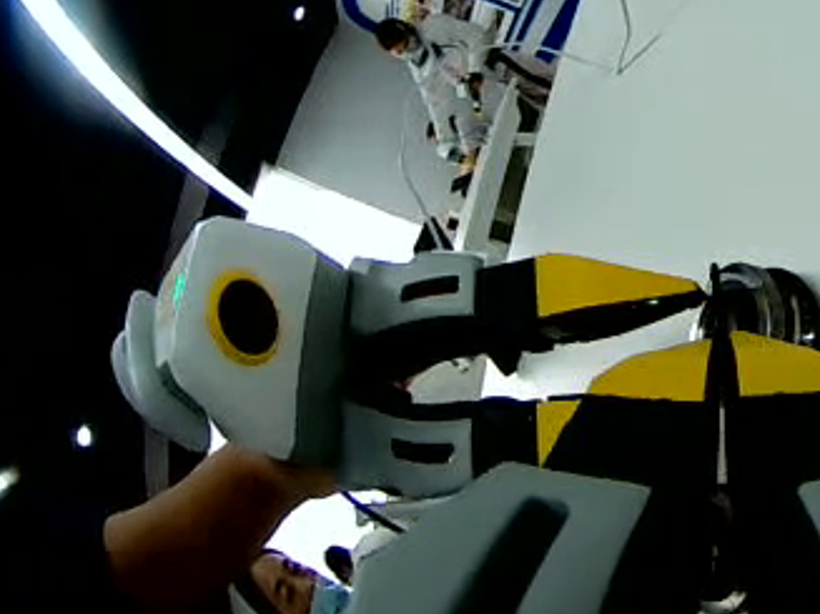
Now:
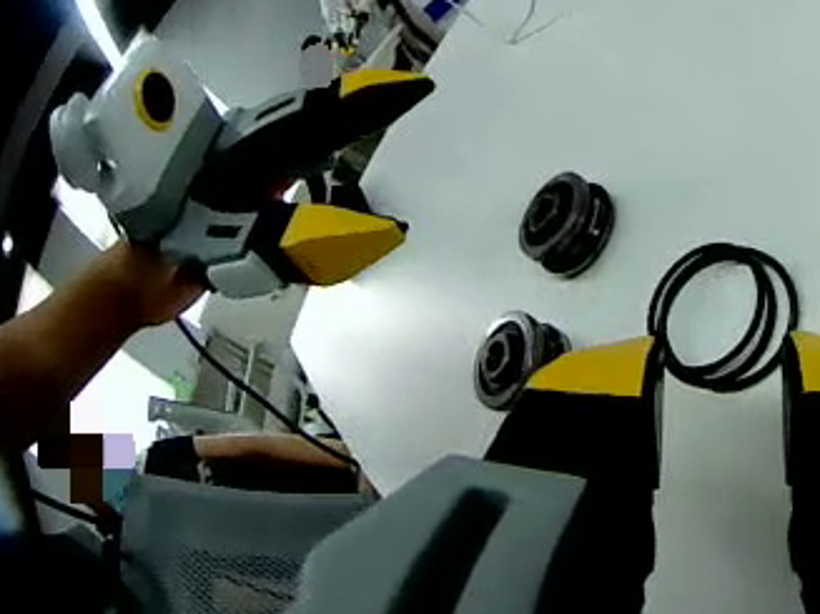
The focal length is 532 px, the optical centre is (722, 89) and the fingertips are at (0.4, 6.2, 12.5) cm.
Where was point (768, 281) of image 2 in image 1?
out of view
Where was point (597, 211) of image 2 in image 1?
[798, 314]
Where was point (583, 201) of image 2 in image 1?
[772, 304]
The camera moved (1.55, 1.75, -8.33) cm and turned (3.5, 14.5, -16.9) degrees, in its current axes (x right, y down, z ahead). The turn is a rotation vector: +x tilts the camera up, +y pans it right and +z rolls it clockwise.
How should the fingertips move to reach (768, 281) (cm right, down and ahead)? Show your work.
In image 1: out of view, so can't triangulate
Estimated depth ≈ 14.5 cm
Right of the camera ≈ 1.3 cm
Down from the camera ≈ 5.5 cm
From the fingertips = (right, down, depth) - fingertips = (1.3, 5.5, 14.5) - (0.4, 6.2, 12.5) = (0.9, -0.7, 2.0) cm
Is that point where the fingertips would close? no
